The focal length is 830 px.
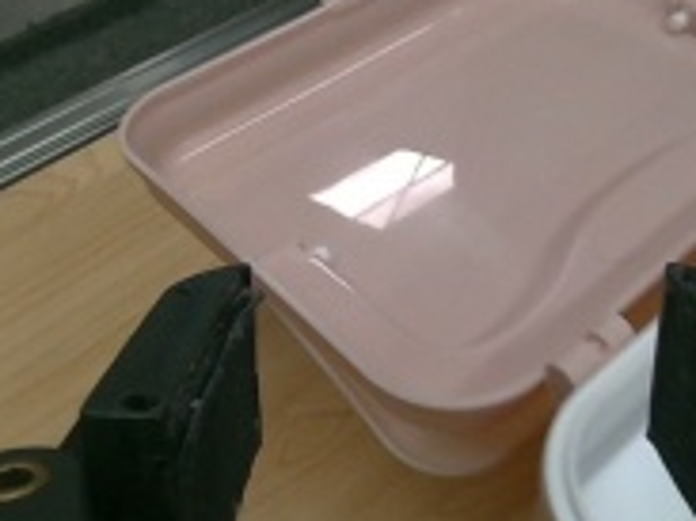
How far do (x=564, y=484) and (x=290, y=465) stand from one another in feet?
0.51

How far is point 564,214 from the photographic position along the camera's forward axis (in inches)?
9.58

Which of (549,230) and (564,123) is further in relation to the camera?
(564,123)

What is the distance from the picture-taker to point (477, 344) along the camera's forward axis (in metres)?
0.21

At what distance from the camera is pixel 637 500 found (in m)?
0.17

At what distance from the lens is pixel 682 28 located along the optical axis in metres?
0.30

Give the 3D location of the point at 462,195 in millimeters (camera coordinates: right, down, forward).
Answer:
(35, -20, 252)

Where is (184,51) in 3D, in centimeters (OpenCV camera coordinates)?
(-26.3, -33.6, 134.8)

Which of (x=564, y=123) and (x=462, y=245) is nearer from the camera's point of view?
(x=462, y=245)

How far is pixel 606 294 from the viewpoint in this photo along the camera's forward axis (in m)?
0.20

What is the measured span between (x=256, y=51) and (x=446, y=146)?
2.93 inches

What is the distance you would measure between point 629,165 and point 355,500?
14.3cm

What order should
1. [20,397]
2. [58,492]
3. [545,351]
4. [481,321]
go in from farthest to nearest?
[20,397] → [481,321] → [545,351] → [58,492]

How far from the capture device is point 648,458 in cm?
18.2

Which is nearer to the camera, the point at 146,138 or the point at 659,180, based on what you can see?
the point at 659,180

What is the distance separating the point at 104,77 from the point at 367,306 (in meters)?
1.20

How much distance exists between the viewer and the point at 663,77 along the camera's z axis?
0.28 m

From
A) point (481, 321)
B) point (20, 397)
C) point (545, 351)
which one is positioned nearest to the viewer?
point (545, 351)

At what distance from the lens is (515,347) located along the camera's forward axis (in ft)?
0.67

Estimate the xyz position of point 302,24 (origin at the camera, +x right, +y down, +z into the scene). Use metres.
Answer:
(-0.016, -0.082, 0.291)

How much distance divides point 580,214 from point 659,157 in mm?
36

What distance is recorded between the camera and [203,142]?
0.27 m

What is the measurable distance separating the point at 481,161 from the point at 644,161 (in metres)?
0.05
